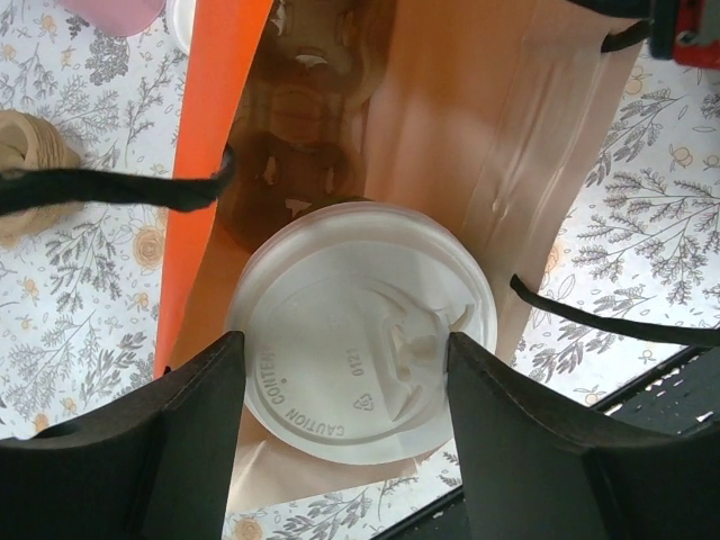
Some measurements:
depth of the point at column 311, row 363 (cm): 14.6
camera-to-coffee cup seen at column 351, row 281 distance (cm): 13.9
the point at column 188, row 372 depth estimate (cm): 10.6
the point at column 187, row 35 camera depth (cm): 40.3
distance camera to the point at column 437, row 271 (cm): 14.0
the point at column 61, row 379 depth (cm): 49.9
